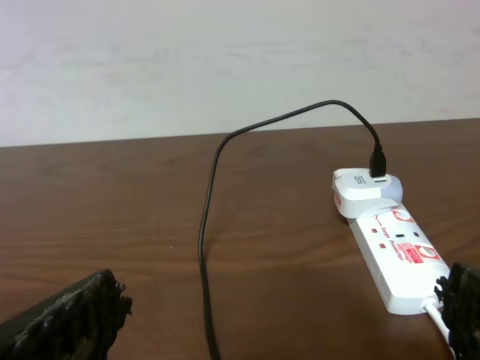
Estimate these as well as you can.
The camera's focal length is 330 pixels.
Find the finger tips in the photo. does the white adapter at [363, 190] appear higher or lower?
higher

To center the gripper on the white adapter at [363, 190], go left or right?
right

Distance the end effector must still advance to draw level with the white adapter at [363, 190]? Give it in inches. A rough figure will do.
approx. 9 inches

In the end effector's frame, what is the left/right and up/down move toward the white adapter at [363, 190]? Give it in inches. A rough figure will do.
3 inches right and 3 inches down

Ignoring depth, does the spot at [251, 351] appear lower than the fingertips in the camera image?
yes

